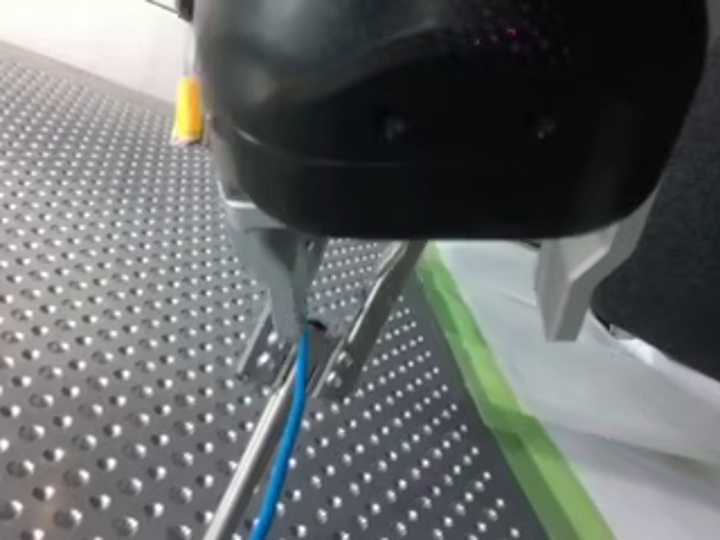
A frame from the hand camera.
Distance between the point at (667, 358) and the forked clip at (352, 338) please ~708 millimeters
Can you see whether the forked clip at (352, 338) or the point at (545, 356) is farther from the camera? the point at (545, 356)
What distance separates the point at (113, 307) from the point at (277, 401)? ~216 millimeters
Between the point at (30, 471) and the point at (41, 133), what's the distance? ~354 millimeters
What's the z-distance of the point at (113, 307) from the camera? ~372 millimeters
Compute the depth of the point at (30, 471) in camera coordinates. ~258 millimeters
